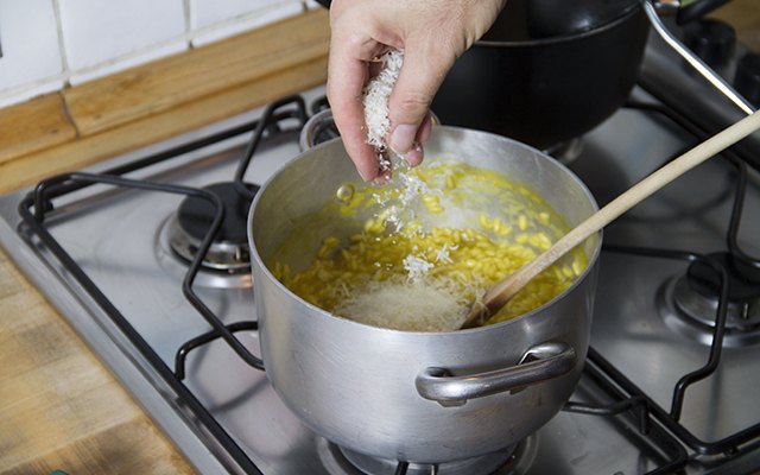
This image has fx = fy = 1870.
point-to-point distance the burner cap @ <227, 233>–the pot rim @ <417, 331> (m) ... 0.31
camera-nearest of the pot rim @ <417, 331> and the burner cap @ <227, 233> ... pot rim
more remote of the saucepan @ <417, 366> and the yellow risotto ... yellow risotto
farther item, the spot at <400, 367> vs the spot at <595, 65> ... spot at <595, 65>
